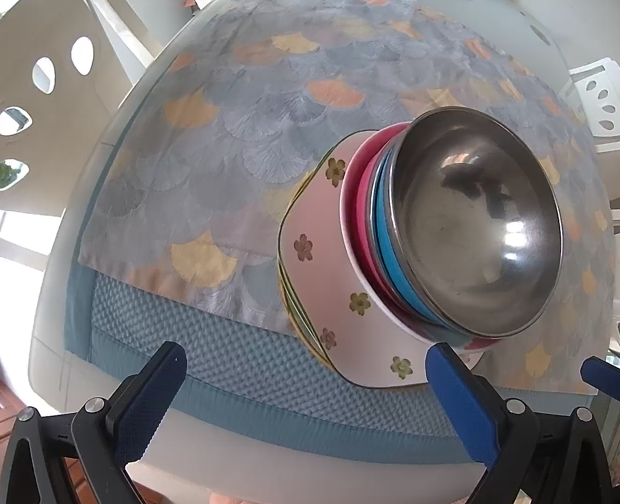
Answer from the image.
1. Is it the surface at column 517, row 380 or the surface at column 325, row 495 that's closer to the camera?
The surface at column 325, row 495.
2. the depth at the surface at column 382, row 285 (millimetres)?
121 mm.
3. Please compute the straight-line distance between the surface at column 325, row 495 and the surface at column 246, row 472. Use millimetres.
64 mm.
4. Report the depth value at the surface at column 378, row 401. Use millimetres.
178 mm.
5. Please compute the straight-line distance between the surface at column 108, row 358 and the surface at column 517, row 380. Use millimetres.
342 mm.
